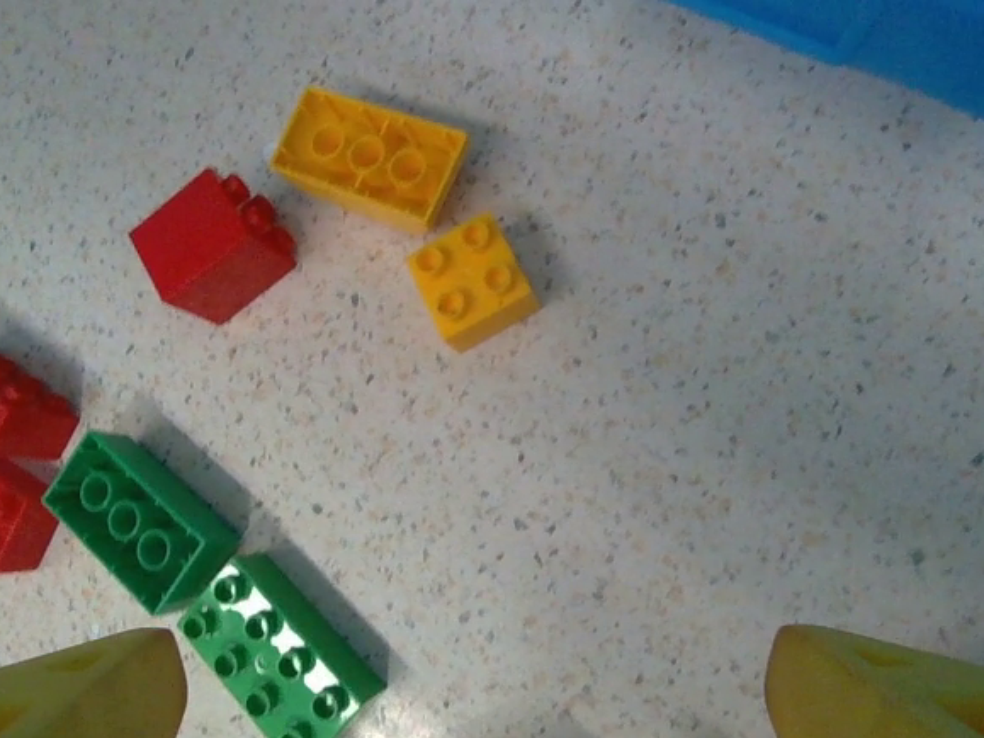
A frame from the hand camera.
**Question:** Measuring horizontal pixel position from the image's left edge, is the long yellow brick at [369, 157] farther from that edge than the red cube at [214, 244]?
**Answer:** yes

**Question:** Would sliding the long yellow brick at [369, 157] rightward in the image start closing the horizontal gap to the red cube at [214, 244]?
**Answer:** no

